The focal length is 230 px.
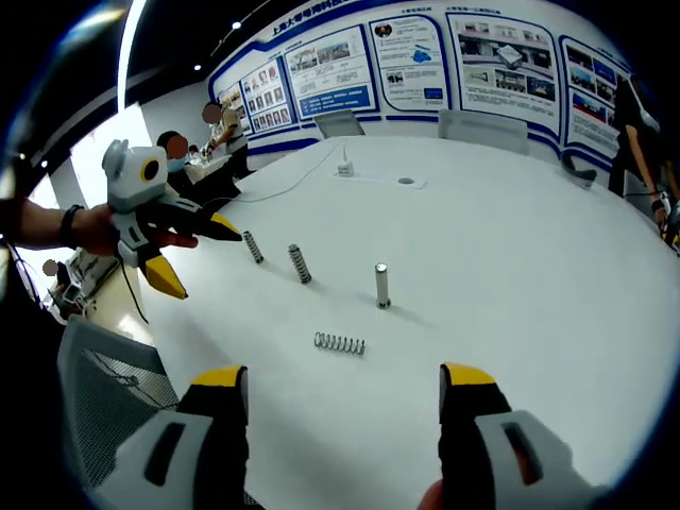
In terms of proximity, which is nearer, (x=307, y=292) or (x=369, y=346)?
(x=369, y=346)

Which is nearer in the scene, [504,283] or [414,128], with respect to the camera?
[504,283]

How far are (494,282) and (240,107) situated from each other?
423.9 centimetres

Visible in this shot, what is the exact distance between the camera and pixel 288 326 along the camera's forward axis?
249 mm

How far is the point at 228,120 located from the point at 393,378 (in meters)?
2.622

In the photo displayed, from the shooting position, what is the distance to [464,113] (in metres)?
0.712

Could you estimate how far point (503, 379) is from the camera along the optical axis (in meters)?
0.150

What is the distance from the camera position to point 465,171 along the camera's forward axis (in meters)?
0.512

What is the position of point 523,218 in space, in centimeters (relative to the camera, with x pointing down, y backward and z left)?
(-8.6, -32.2, -34.3)

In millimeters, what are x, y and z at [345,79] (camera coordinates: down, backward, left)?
(-1987, -1810, -16)

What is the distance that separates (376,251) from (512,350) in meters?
0.226

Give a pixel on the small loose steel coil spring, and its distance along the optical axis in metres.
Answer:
(340, 342), 0.217 metres

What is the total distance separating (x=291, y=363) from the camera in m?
0.211

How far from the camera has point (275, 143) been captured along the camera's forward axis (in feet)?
9.967

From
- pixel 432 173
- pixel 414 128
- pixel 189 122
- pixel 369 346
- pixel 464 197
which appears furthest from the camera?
pixel 189 122

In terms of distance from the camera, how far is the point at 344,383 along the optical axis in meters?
0.188

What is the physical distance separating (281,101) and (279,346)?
3308 mm

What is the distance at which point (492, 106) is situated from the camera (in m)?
1.233
